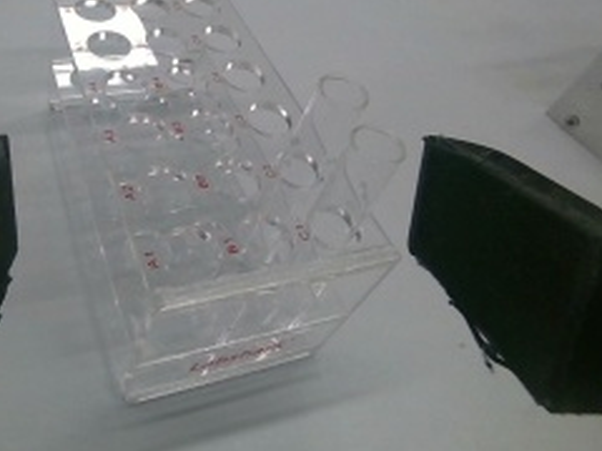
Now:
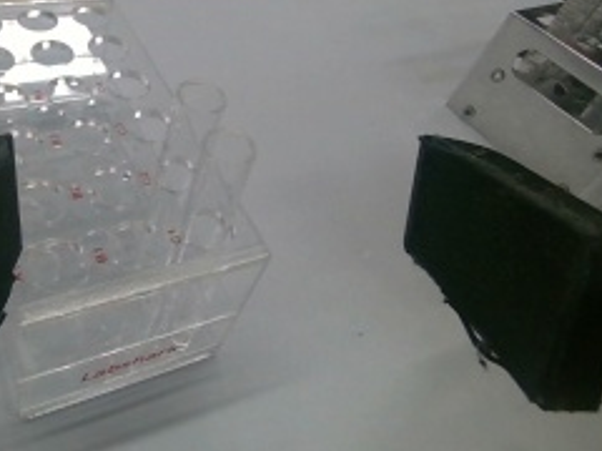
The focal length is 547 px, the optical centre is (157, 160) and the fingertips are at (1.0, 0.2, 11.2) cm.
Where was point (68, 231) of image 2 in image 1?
[194, 220]
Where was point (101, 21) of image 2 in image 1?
[210, 11]
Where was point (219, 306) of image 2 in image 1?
[335, 306]
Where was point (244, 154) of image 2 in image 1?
[393, 153]
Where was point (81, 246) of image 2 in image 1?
[207, 236]
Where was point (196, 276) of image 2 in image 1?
[324, 274]
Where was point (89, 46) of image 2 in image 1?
[199, 35]
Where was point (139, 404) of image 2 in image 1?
[240, 398]
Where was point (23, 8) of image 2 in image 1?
out of view
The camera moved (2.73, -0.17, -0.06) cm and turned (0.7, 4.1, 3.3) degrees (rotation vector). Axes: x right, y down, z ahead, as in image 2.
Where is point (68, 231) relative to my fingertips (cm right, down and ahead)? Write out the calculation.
Match in image 1: (194, 220)
Lens distortion: small
Corrected for the turn = (194, 220) rotated by (-0.7, -4.1, -3.3) degrees = (158, 226)
Shift in x = 158 - 68 = 90 px
Pixels from centre = 158 - 157 = 1 px
Depth = (focal length × move right - pixels from centre × move ahead) / shift = (547 × 2.73 - 1 × (-0.06)) / 90 = (1493.31 - (-0.06)) / 90 = 1493.37 / 90 = 16.6 cm
Right of the camera = (x - centre x) × depth / focal length = (68 - 157) × 16.6 / 547 = -2.7 cm
Down from the camera = (y - centre y) × depth / focal length = (231 - 160) × 16.6 / 547 = 2.2 cm
From the fingertips = (right, down, depth) - fingertips = (-2.7, 2.2, 16.6) - (1.0, 0.2, 11.2) = (-3.7, 2.0, 5.4) cm
Between the fingers? no
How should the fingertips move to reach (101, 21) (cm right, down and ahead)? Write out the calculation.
Match in image 1: (210, 11)
Lens distortion: small
Corrected for the turn = (210, 11) rotated by (-0.7, -4.1, -3.3) degrees = (162, 17)
Shift in x = 162 - 101 = 61 px
Pixels from centre = 162 - 157 = 5 px
Depth = (focal length × move right - pixels from centre × move ahead) / shift = (547 × 2.73 - 5 × (-0.06)) / 61 = (1493.31 - (-0.3)) / 61 = 1493.61 / 61 = 24.5 cm
Right of the camera = (x - centre x) × depth / focal length = (101 - 157) × 24.5 / 547 = -2.5 cm
Down from the camera = (y - centre y) × depth / focal length = (21 - 160) × 24.5 / 547 = -6.2 cm
From the fingertips = (right, down, depth) - fingertips = (-2.5, -6.2, 24.5) - (1.0, 0.2, 11.2) = (-3.5, -6.4, 13.3) cm
Between the fingers? no
